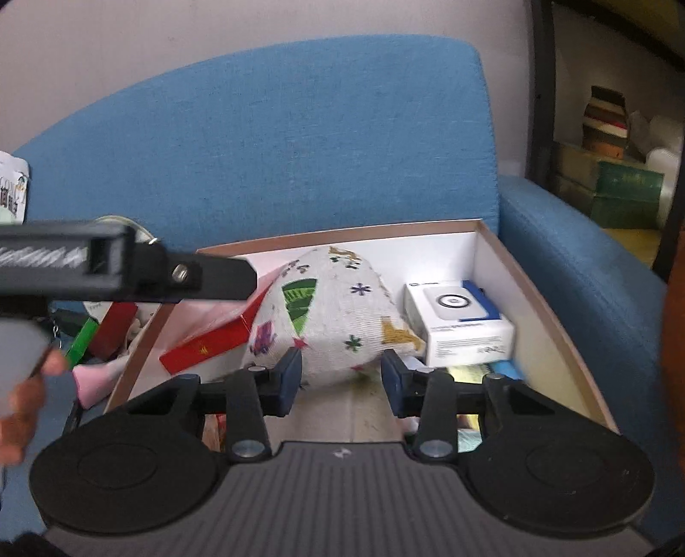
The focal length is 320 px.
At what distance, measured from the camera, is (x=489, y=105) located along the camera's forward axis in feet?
0.85

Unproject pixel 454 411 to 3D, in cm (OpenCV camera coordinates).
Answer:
(2.7, 3.2, 7.2)

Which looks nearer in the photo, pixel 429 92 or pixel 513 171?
pixel 429 92

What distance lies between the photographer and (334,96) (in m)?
0.26

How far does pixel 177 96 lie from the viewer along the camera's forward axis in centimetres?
25.6

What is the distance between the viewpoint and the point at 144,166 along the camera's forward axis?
0.888 ft

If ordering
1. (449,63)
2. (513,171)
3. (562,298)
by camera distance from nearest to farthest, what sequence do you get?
(562,298)
(449,63)
(513,171)

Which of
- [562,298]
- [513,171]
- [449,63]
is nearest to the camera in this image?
[562,298]

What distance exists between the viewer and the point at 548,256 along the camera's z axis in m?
0.24

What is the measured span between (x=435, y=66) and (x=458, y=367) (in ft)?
0.90

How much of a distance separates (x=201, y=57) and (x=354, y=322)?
0.39m

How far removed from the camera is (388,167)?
0.28 meters

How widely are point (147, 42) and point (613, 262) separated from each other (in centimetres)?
56.5

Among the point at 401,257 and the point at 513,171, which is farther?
the point at 513,171

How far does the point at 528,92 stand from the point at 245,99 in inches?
14.34

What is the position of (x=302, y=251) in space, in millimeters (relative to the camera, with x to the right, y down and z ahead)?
(-37, -26, 270)

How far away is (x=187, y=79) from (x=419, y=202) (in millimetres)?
272

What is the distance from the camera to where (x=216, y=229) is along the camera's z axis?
0.953ft

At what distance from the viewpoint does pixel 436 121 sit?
26.5cm

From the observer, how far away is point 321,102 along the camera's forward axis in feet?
0.86

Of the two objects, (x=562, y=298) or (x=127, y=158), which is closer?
(x=562, y=298)

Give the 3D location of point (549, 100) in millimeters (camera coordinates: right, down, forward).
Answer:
(275, -245, 314)
